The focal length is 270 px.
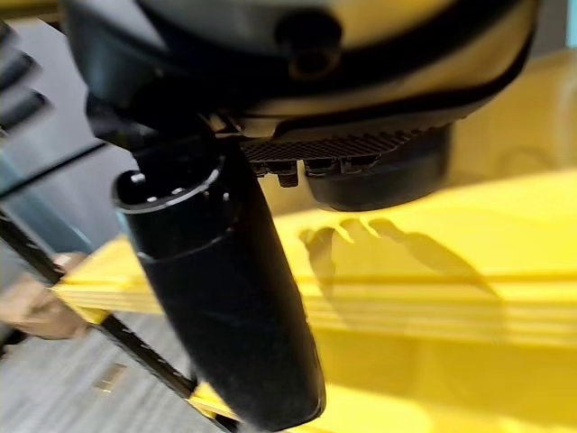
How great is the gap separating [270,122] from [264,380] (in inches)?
3.04

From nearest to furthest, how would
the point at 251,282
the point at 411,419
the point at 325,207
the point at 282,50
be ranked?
the point at 282,50 < the point at 251,282 < the point at 325,207 < the point at 411,419

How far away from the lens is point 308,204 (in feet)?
0.879

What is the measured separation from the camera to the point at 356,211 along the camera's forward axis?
229mm

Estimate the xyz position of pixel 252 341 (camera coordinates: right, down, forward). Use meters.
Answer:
(-0.010, 0.033, 0.078)

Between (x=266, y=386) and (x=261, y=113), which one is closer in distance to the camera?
(x=261, y=113)

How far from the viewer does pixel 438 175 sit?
208mm

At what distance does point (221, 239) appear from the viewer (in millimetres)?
64

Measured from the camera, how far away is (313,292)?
0.180 metres

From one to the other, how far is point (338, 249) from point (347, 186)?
0.060 m

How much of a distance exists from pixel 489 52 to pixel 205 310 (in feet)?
0.268

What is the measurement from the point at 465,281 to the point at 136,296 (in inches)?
11.99

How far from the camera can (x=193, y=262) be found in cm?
6.4

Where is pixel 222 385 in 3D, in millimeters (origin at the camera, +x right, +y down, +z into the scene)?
(-20, 50, 85)

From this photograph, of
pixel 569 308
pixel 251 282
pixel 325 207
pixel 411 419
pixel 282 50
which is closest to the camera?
pixel 282 50

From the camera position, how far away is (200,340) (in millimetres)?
75

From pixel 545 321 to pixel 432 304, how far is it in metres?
0.046

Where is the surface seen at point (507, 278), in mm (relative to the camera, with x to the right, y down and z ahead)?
(103, 25, 128)

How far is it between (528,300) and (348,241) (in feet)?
0.340

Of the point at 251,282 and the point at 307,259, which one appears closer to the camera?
the point at 251,282

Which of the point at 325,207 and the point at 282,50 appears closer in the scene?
the point at 282,50

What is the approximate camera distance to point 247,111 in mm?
58

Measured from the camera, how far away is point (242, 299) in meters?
0.071
